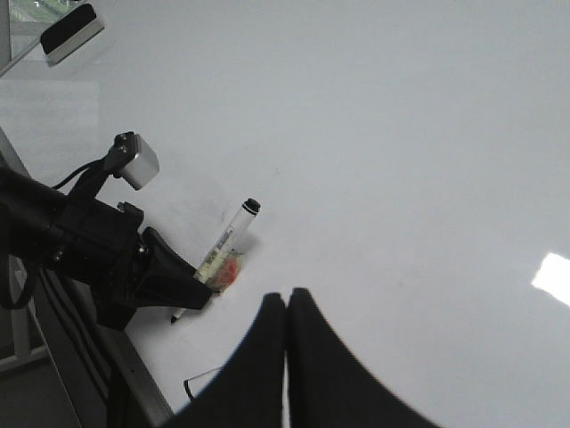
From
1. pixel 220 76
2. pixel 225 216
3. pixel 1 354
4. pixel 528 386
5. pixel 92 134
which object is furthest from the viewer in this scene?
pixel 1 354

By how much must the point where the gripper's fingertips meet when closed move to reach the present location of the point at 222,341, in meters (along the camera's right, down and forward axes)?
(-0.058, 0.086, 0.262)

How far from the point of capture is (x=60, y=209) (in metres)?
0.317

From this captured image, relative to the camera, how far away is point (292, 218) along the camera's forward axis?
414 millimetres

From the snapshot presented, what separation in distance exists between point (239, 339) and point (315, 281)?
0.082m

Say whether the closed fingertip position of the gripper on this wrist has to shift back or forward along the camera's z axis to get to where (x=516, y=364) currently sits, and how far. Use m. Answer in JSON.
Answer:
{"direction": "forward", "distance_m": 0.171}

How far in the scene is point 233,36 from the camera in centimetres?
59.5

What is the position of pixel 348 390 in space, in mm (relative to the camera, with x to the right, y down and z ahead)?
(10, 29, 70)

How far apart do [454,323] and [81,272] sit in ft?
0.907

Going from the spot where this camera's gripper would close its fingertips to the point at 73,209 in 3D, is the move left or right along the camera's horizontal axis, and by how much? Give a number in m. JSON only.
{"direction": "left", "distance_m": 0.157}

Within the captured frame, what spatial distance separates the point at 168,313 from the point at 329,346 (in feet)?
1.183

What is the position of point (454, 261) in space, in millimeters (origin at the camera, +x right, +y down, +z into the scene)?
(127, 44, 335)

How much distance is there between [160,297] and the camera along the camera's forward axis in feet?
1.163

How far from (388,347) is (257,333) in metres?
0.261

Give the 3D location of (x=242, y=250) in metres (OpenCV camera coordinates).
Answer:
(-0.044, 0.044, 0.419)

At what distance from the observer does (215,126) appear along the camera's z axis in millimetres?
523

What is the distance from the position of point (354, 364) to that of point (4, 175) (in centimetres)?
30.5

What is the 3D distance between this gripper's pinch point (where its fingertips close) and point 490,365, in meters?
0.234

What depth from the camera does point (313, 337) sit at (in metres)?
0.087

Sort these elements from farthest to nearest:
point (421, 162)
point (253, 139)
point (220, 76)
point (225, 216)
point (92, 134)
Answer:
point (92, 134) → point (220, 76) → point (253, 139) → point (225, 216) → point (421, 162)

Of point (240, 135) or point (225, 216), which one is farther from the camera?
point (240, 135)

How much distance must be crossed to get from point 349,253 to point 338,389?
0.307 meters

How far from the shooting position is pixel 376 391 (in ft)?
0.227

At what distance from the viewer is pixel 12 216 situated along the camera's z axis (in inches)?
11.70

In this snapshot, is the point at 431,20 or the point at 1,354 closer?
the point at 431,20

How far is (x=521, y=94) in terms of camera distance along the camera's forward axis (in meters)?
0.382
